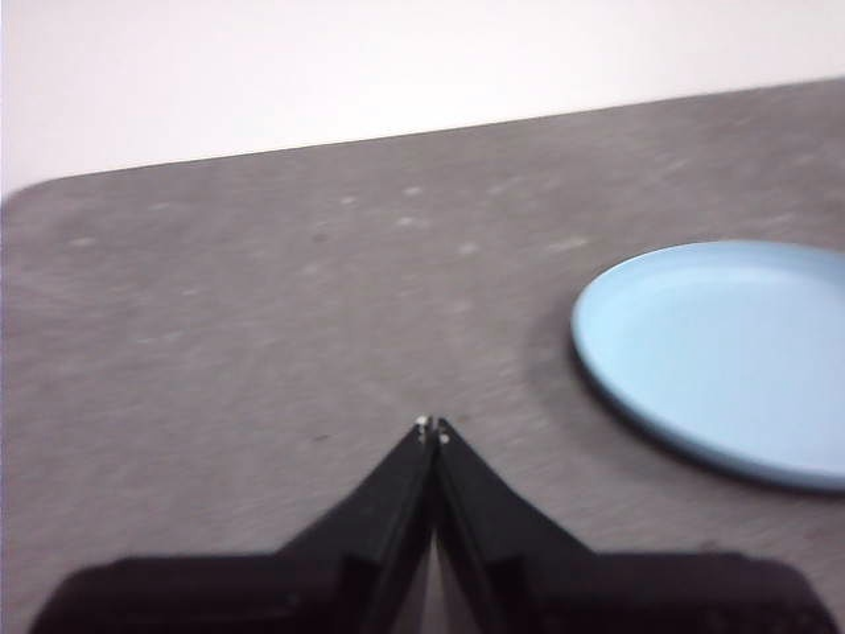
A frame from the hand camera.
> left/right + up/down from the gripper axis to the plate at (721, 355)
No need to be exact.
Shift 16 centimeters right and 6 centimeters down.
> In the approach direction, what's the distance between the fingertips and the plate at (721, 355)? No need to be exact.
I'd say 20 centimeters.
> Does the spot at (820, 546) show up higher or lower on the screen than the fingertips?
In the photo, the spot at (820, 546) appears lower than the fingertips.
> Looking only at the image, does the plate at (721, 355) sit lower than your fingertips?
No.
